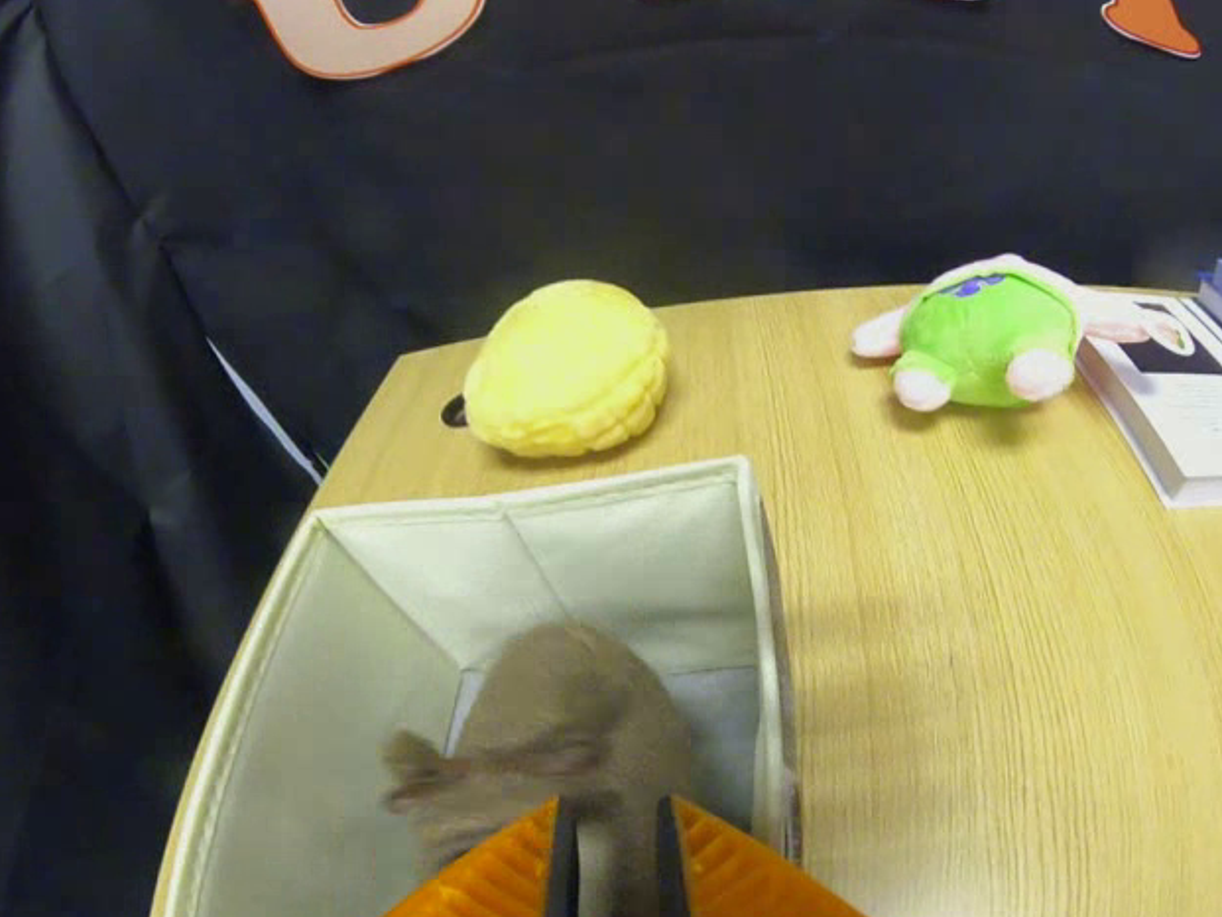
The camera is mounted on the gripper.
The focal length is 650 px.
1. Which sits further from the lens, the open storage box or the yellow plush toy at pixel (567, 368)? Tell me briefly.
The more distant is the yellow plush toy.
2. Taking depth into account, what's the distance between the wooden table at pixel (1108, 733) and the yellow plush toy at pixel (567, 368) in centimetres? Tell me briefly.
It's about 42.0 cm.
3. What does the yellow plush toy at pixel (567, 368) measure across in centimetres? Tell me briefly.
Around 14.1 cm across.
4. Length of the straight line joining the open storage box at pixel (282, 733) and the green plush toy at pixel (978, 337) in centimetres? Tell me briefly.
Best guess: 45.0 cm.
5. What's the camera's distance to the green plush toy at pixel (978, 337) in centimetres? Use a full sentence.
The green plush toy at pixel (978, 337) sits about 34.5 cm away.
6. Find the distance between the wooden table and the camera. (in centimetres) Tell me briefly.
I'd say 25.0 cm.
